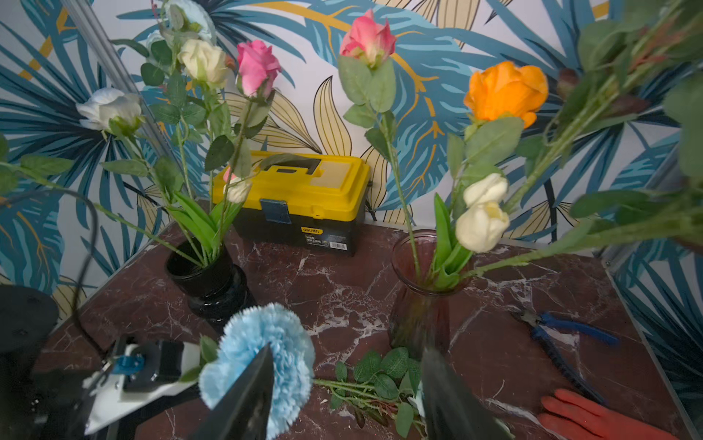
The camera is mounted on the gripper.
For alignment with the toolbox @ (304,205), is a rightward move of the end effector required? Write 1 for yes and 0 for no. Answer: 0
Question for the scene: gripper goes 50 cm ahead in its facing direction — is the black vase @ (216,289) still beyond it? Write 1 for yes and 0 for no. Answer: 0
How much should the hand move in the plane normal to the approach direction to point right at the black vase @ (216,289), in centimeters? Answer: 22 cm to the left, 20 cm down
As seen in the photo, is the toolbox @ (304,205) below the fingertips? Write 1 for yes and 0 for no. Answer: 0
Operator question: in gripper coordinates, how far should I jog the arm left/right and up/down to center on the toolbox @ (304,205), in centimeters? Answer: 9 cm to the left, 12 cm down
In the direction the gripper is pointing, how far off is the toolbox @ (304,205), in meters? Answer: 0.41 m
